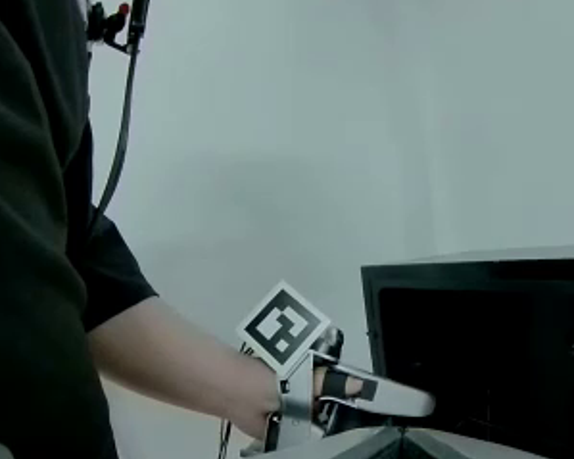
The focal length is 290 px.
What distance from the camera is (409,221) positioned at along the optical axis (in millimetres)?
895

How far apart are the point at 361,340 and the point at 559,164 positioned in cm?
72.3

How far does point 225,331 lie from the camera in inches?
26.65

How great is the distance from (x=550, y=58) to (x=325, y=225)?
2.491ft

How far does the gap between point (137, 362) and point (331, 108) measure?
2.660 ft

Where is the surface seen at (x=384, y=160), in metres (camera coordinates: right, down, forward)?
(0.302, -0.233, 0.912)

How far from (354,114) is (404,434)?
94.2 cm

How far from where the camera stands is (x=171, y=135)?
0.706 meters

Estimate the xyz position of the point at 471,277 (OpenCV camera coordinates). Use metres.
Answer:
(0.190, 0.046, 0.259)

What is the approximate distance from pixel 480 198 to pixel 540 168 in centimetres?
18.3

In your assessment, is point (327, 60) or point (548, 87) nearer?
point (548, 87)

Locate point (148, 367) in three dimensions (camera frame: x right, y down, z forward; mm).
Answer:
(-143, 125, 273)

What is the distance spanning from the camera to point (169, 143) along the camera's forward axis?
0.702m

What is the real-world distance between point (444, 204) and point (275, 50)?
0.666 metres

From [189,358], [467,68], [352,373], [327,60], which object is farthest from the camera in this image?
[327,60]

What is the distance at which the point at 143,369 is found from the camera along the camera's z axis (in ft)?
0.899

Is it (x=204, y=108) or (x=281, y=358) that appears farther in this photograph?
(x=204, y=108)

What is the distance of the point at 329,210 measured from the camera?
0.812 m

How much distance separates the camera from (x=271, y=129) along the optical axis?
79.5 cm

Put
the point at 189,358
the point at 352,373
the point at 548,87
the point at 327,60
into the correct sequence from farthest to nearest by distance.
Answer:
the point at 327,60 → the point at 548,87 → the point at 189,358 → the point at 352,373

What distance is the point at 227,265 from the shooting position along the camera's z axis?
27.76 inches

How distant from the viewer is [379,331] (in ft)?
1.318
